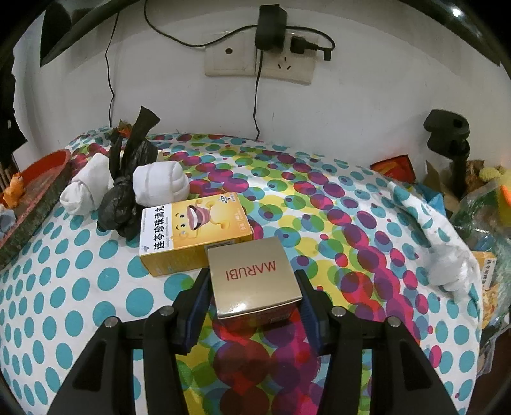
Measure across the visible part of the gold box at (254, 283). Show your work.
Physical size ≈ 4.3 cm
Edge pixels: (213, 291), (295, 277)
Size in the image = √((295 − 213)² + (291 − 277)²) = 83 px
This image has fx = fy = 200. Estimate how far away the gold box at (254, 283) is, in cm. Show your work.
Depth = focal length × physical size ÷ size in the image = 200 × 4.3 ÷ 83 = 10.4 cm
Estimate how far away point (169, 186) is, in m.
0.151
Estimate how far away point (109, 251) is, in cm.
15.1
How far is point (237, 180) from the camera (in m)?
0.235
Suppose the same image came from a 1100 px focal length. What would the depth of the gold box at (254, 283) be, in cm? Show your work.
Depth = focal length × physical size ÷ size in the image = 1100 × 4.3 ÷ 83 = 57.0 cm
